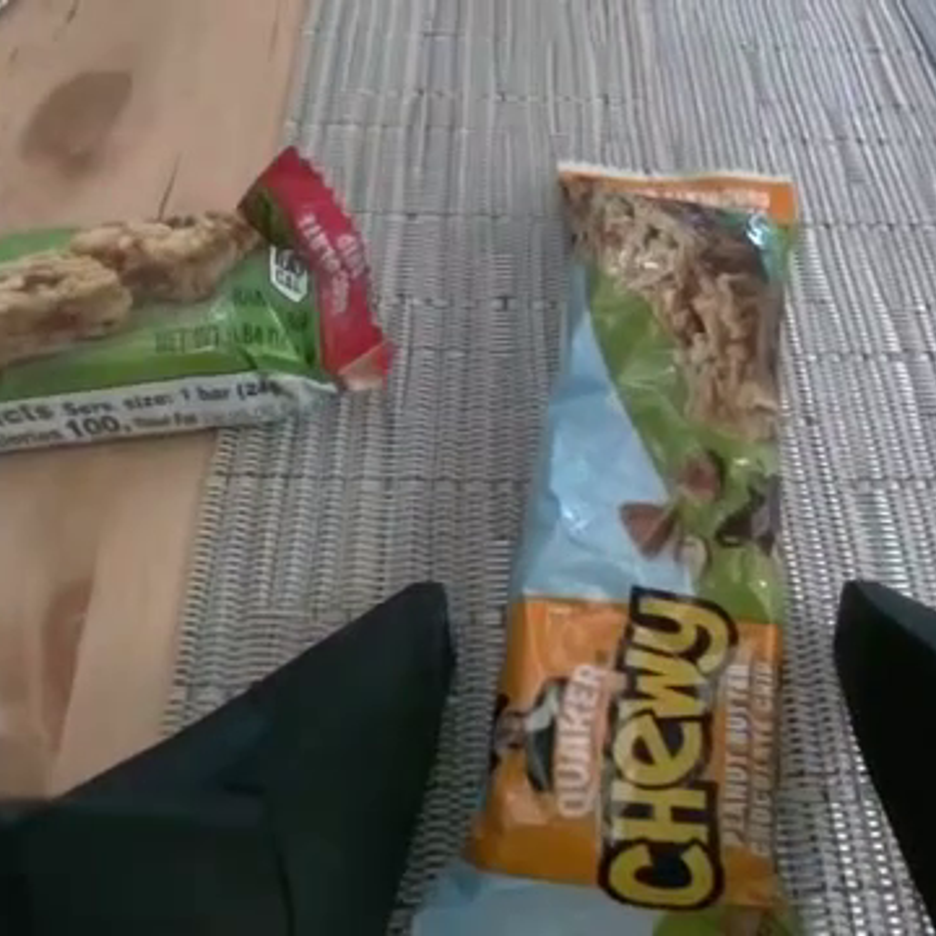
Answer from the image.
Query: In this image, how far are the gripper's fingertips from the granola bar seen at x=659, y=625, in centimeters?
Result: Close to 1.8 centimeters.
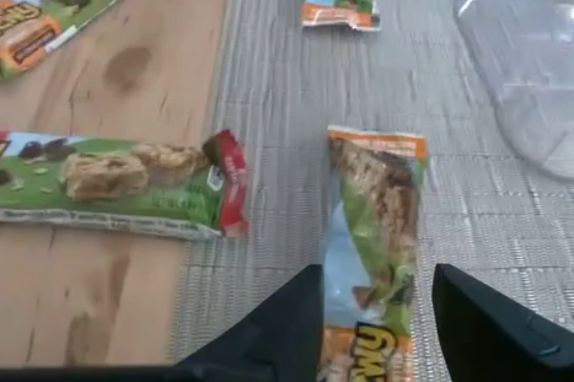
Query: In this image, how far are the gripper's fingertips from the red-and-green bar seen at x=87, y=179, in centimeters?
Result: Close to 10.3 centimeters.
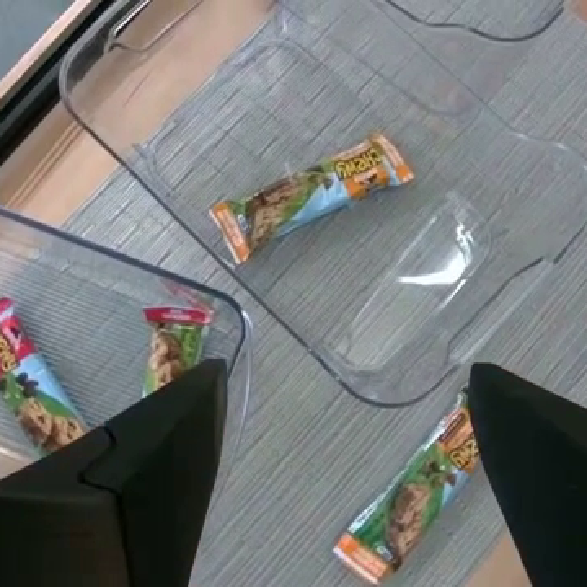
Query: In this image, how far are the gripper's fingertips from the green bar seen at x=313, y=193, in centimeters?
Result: Close to 25.5 centimeters.
